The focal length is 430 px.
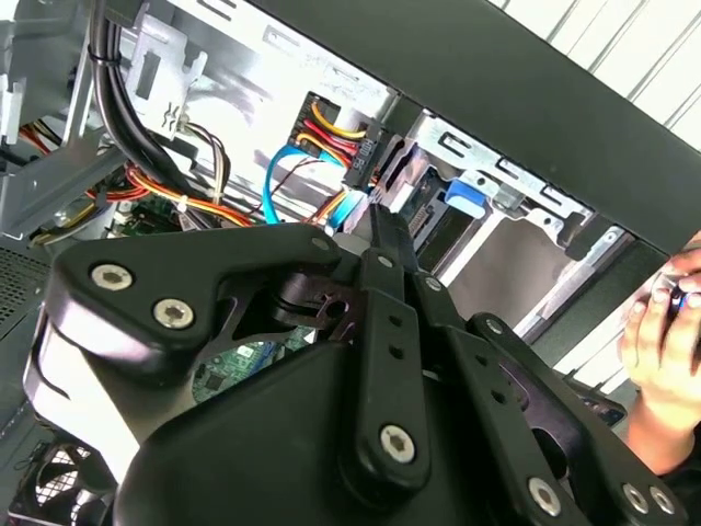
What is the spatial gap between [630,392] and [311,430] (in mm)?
517

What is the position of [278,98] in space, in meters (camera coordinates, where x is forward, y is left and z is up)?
(0.307, 0.050, 0.116)

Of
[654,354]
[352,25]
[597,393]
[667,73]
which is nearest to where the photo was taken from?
[352,25]

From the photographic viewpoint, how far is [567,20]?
0.29m

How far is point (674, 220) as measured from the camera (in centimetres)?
16.6

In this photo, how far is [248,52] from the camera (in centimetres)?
29.2

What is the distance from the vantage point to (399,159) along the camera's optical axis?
8.81 inches

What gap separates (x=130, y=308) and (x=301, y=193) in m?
0.28

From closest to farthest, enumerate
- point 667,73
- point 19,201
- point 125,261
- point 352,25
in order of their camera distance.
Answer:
point 125,261 < point 352,25 < point 19,201 < point 667,73

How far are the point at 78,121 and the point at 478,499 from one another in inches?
9.15

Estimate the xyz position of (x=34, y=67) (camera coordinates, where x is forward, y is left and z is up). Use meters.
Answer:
(0.237, 0.175, 0.107)

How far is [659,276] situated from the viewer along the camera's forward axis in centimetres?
38.8

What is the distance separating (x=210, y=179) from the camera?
13.13 inches

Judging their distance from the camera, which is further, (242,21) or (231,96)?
(231,96)

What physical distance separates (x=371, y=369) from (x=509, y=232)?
231 mm

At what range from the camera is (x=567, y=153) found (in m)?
0.15

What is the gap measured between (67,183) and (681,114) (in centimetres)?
41.0

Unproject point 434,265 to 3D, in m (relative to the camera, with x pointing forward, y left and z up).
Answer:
(0.201, -0.039, -0.002)

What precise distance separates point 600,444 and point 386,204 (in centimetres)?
13.6

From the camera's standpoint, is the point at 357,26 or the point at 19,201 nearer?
the point at 357,26

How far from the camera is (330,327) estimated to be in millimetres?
112

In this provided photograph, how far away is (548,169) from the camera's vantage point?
156 mm
